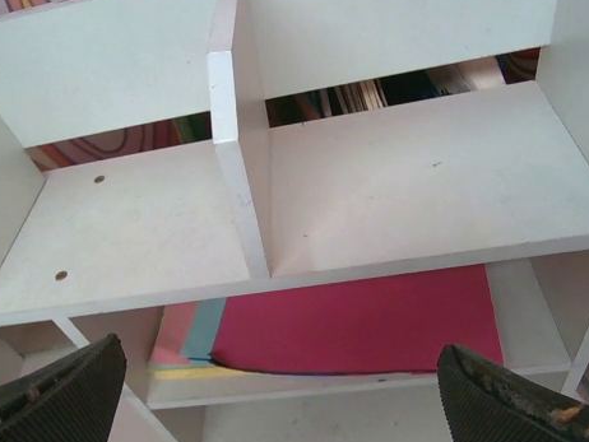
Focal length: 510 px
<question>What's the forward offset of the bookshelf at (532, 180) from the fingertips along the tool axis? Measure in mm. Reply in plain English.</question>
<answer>About 147 mm along the axis.</answer>
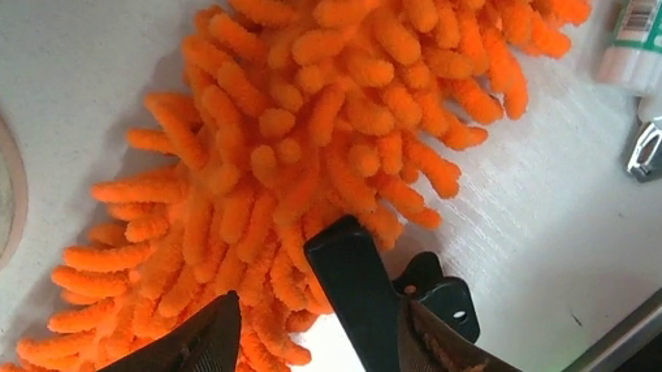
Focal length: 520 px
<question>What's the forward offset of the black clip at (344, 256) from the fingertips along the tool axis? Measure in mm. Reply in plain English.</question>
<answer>About 16 mm along the axis.</answer>
